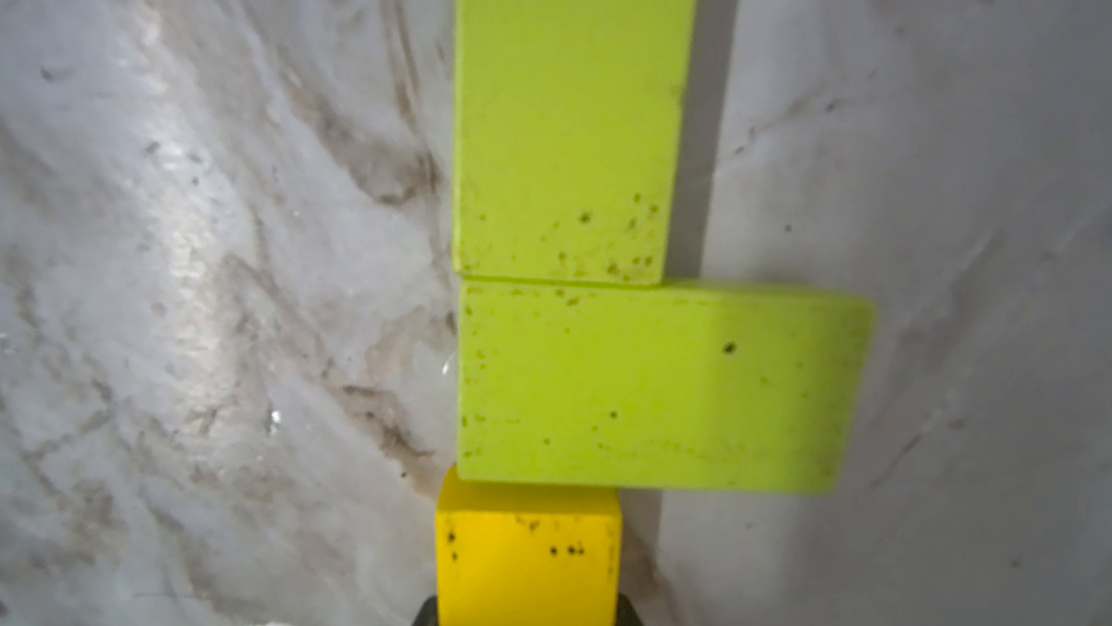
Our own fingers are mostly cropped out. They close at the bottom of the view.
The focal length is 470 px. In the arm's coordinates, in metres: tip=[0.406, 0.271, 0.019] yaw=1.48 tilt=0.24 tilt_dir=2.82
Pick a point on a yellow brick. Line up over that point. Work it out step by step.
Yellow brick: at (528, 561)
Spot straight below the gripper: (530, 621)
Gap right in the picture: about -0.001 m
Gap up in the picture: about 0.023 m
Picture right, in the arm's axes = (cos(yaw), sin(yaw)) = (cos(1.48), sin(1.48)) = (0.091, 0.996)
Picture up, in the arm's axes = (-sin(yaw), cos(yaw)) = (-0.996, 0.091)
Move = gap right * picture right + gap up * picture up = -0.001 * (0.091, 0.996) + 0.023 * (-0.996, 0.091) = (-0.023, 0.001) m
Target = tip + move = (0.406, 0.271) + (-0.023, 0.001) = (0.383, 0.272) m
Length of the move = sqrt((-0.023)^2 + 0.001^2) = 0.023 m
Lined up to begin with (within 0.02 m)? 0.023 >= 0.02, so no
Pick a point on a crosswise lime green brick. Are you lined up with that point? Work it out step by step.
Crosswise lime green brick: at (656, 386)
Spot straight below the gripper: (530, 621)
Gap right in the picture: about 0.017 m
Gap up in the picture: about 0.051 m
Picture right, in the arm's axes = (cos(yaw), sin(yaw)) = (cos(1.48), sin(1.48)) = (0.091, 0.996)
Picture up, in the arm's axes = (-sin(yaw), cos(yaw)) = (-0.996, 0.091)
Move = gap right * picture right + gap up * picture up = 0.017 * (0.091, 0.996) + 0.051 * (-0.996, 0.091) = (-0.049, 0.022) m
Target = tip + move = (0.406, 0.271) + (-0.049, 0.022) = (0.357, 0.293) m
Length of the move = sqrt((-0.049)^2 + 0.022^2) = 0.054 m
Lined up (within 0.02 m)? 0.054 >= 0.02, so no
